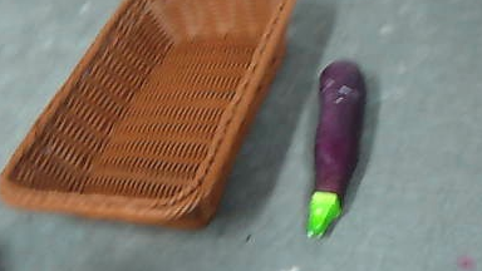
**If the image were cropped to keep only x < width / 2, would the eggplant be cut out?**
yes

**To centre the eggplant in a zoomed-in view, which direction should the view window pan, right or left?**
right

